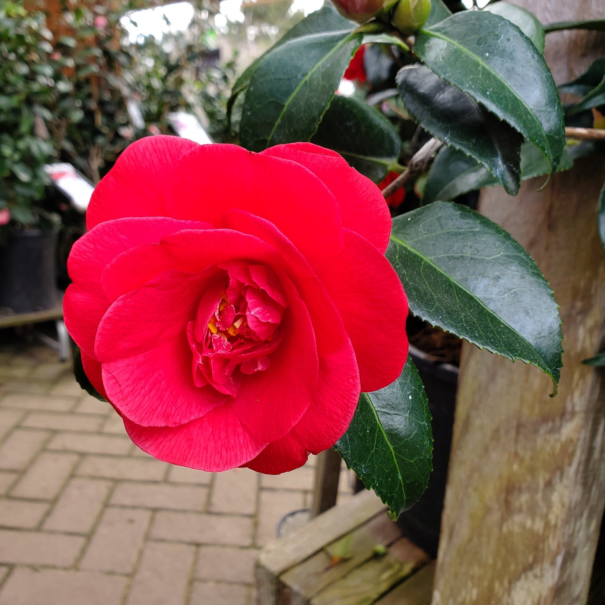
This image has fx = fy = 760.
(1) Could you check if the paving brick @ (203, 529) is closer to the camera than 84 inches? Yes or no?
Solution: Yes.
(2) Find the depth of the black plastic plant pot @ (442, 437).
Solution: I'd estimate 36.4 inches.
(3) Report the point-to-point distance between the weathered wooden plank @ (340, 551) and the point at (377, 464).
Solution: Approximately 17.4 inches.
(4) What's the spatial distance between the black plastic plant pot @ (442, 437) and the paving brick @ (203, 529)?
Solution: Approximately 30.9 inches.
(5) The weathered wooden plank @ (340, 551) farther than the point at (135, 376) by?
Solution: Around 17.7 inches deeper.
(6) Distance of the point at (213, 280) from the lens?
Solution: Approximately 20.4 inches.
